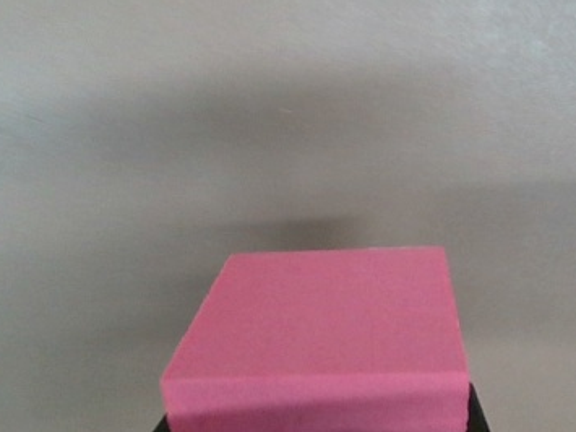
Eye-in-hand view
**Question:** Give the 3D distance separating the point at [396, 39] and the red block located at [318, 346]. Give it in centimetres.
**Answer:** They're about 14.3 centimetres apart.

**Question:** In this picture, how far from the camera is the red block located at [318, 346] in centimetres?
**Answer:** Looks like 12.9 centimetres.

**Question:** Guess how far the point at [184, 414] is from the lens. Give it in centimetres.
**Answer:** I'd say 12.7 centimetres.

**Question:** Guess how far the point at [85, 38] is from the lens. Give it in centimetres.
**Answer:** The camera is 25.4 centimetres from the point at [85, 38].

**Question:** Which lies at a shorter distance from the camera: the point at [198, 158] or the point at [531, 26]?
**Answer:** The point at [531, 26] is nearer.

**Question:** The point at [396, 39] is how far from the camera in centimetres?
**Answer:** The camera is 23.2 centimetres from the point at [396, 39].

